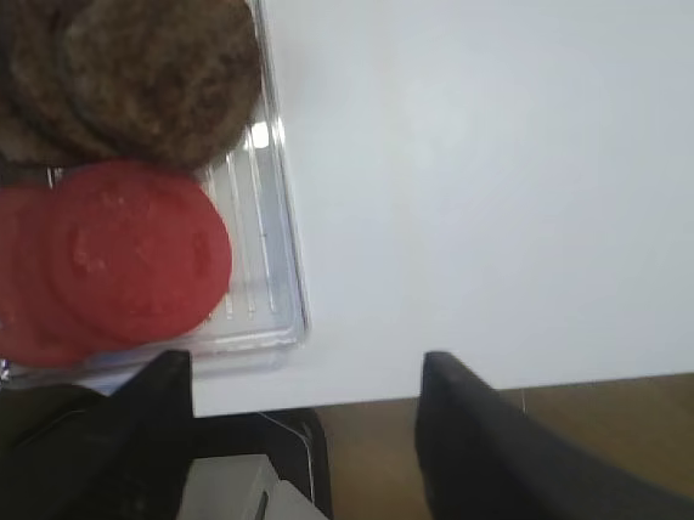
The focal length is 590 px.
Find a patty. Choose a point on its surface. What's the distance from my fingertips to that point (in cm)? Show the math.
Where the fingertips would meet: at (306, 394), depth ≈ 12.2 cm
Patty: at (163, 73), depth ≈ 25.2 cm
Ahead = object depth − fingertip depth = 25.2 − 12.2 = 13.0 cm
Right of the fingertips ≈ -6.1 cm
Down from the fingertips ≈ -11.0 cm
Straight-line distance = √(ahead² + right² + down²) = √(13.0² + (-6.1)² + (-11.0)²) = 18.1 cm
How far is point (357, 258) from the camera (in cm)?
29.3
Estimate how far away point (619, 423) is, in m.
1.011
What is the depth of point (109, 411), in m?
0.090
